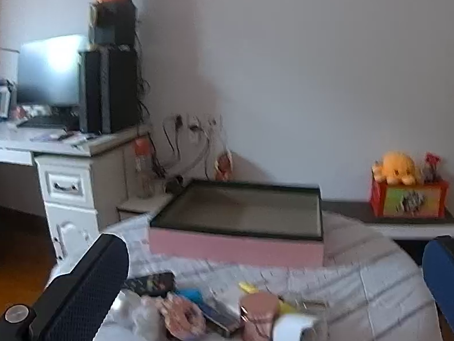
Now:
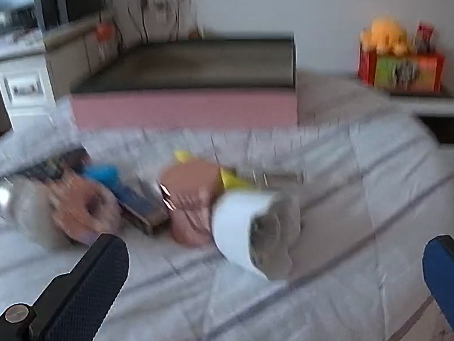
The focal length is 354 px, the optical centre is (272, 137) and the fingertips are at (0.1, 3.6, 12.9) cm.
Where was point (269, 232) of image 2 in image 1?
[308, 338]
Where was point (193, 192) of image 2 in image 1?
[262, 313]
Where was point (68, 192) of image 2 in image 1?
[173, 306]
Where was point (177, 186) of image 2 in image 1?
[251, 309]
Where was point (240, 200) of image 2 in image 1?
[293, 319]
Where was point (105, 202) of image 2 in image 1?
[195, 314]
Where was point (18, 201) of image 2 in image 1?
[130, 307]
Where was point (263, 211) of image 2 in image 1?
[308, 327]
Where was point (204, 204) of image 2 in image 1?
[269, 321]
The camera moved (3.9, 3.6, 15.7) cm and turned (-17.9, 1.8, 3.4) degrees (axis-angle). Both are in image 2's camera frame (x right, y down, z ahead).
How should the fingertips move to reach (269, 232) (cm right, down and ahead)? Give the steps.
Same point in image 1: (308, 338)
Lens distortion: too large to triangulate
Depth by eye ~ 21.9 cm
Right of the camera = (x - centre x) * depth / focal length = (269 - 272) * 21.9 / 354 = -0.2 cm
Down from the camera = (y - centre y) * depth / focal length = (232 - 137) * 21.9 / 354 = 5.9 cm
From the fingertips = (right, down, depth) - fingertips = (-0.2, 5.9, 21.9) - (0.1, 3.6, 12.9) = (-0.3, 2.3, 9.0) cm
Between the fingers? no
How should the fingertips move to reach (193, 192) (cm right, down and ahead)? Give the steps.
Same point in image 1: (262, 313)
Lens distortion: noticeable, but triangulation still works here
With the camera's turn undone = (262, 313) rotated by (17.9, -1.8, -3.4) degrees = (259, 191)
Disparity in x = 259 - 193 = 66 px
Pixels from centre = 259 - 272 = -13 px
Depth = (focal length * move right - pixels from centre * move ahead) / disparity = (354 * 3.9 - (-13) * 15.7) / 66 = (1380.6 - (-204.1)) / 66 = 1584.7 / 66 = 24.0 cm
Right of the camera ~ -5.5 cm
Down from the camera ~ 3.8 cm
From the fingertips = (right, down, depth) - fingertips = (-5.5, 3.8, 24.0) - (0.1, 3.6, 12.9) = (-5.6, 0.2, 11.1) cm
Between the fingers? no
